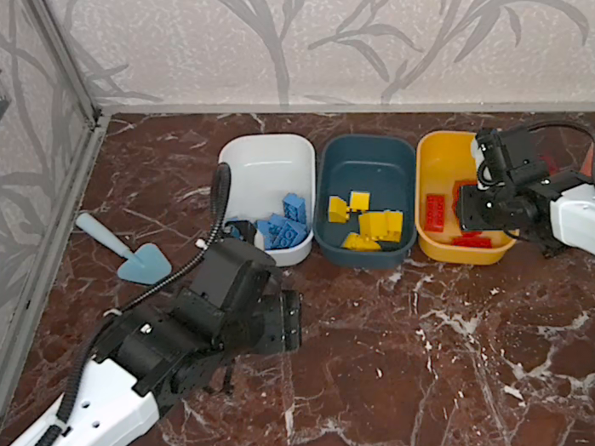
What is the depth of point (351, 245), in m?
1.009
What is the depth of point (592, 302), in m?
0.972
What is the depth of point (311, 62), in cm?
118.8
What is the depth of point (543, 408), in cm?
86.4
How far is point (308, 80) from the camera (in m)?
1.226
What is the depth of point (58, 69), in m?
1.134
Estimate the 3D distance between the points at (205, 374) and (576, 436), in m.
0.546
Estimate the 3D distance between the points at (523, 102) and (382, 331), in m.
0.599
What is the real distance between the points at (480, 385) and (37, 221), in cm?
79.1
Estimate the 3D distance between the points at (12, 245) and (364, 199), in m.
0.580
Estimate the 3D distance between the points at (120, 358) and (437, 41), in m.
0.827
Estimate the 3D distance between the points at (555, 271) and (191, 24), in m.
0.755
